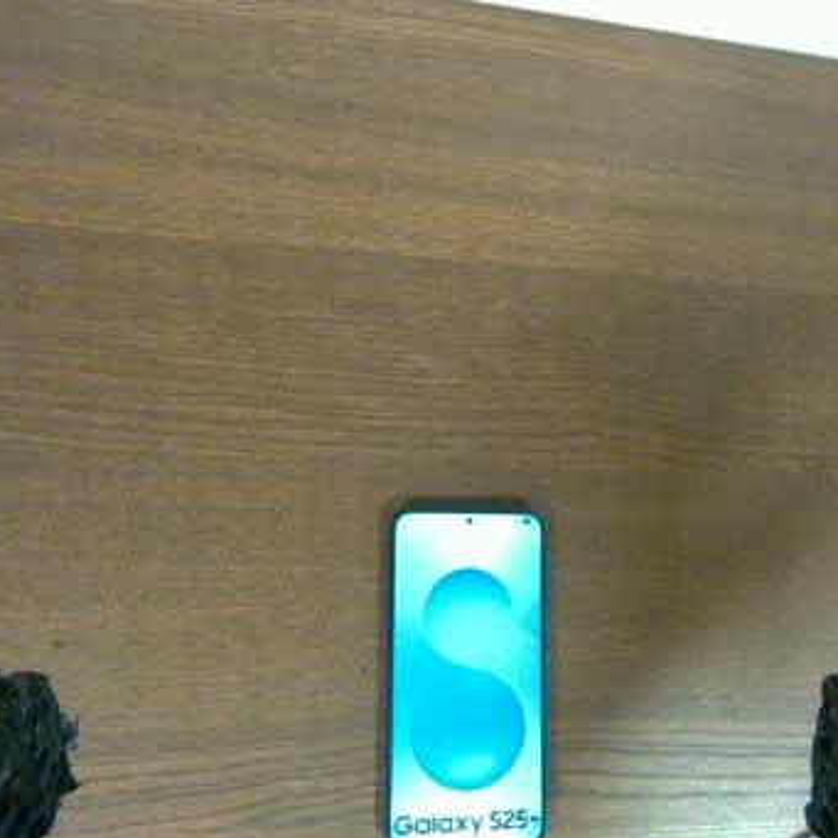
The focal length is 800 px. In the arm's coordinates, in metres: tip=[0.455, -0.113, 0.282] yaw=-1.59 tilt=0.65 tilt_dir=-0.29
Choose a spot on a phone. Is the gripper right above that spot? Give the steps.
Phone: at (465, 708)
Where the gripper would land: (325, 612)
Offset right in the picture ~ 0.067 m
Offset up in the picture ~ -0.045 m
Picture right, in the arm's axes = (cos(yaw), sin(yaw)) = (cos(-1.59), sin(-1.59)) = (-0.019, -1.000)
Picture up, in the arm's axes = (-sin(yaw), cos(yaw)) = (1.000, -0.019)
Move = offset right * picture right + offset up * picture up = 0.067 * (-0.019, -1.000) + (-0.045) * (1.000, -0.019) = (-0.046, -0.066) m
New position = tip + move = (0.455, -0.113) + (-0.046, -0.066) = (0.409, -0.179) m
Distance to move = sqrt((-0.046)**2 + (-0.066)**2) = 0.080 m
Lined up (within 0.02 m)? 0.080 >= 0.02, so no
